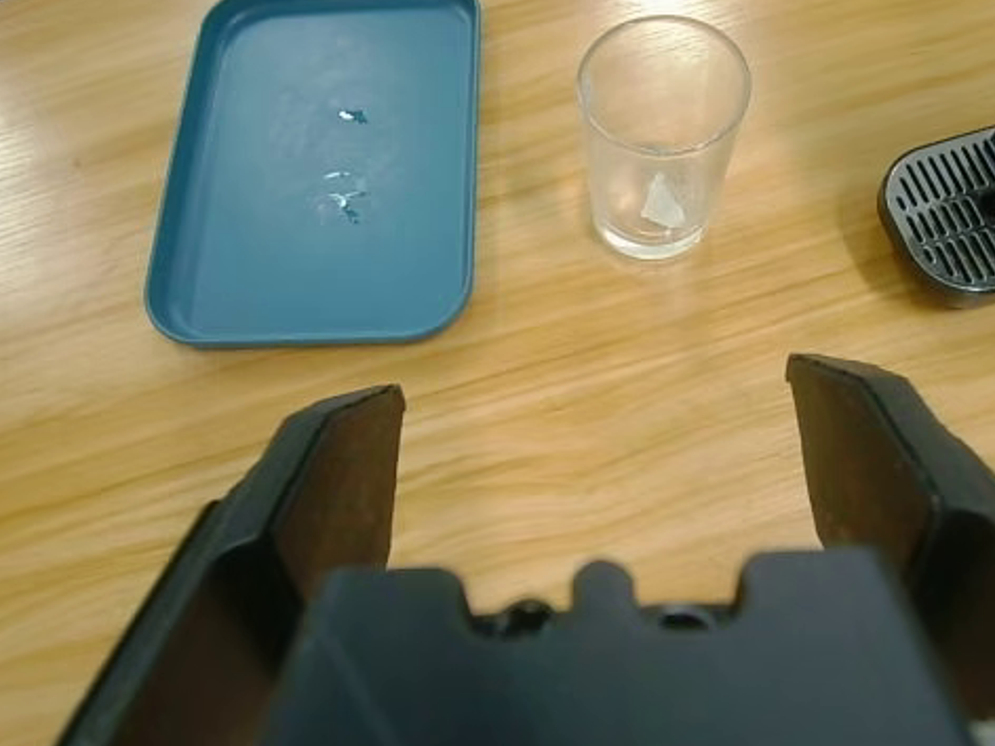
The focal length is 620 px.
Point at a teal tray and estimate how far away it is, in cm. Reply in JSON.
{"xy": [321, 150], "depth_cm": 35.4}
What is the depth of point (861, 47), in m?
0.36
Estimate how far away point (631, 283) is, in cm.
32.7
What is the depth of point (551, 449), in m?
0.30
